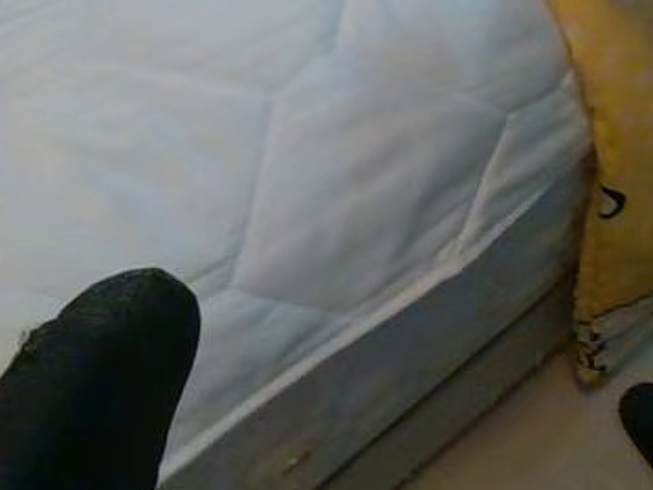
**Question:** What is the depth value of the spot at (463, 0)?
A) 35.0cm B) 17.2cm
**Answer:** A) 35.0cm

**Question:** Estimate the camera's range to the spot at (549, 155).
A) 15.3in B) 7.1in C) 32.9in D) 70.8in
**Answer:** A) 15.3in

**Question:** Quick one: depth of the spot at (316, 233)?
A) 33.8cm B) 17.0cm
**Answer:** A) 33.8cm

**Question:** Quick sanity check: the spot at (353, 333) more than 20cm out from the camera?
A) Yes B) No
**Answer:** A) Yes

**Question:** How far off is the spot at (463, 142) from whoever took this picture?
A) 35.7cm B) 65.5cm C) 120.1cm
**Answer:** A) 35.7cm

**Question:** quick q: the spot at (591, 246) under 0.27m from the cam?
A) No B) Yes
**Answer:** A) No

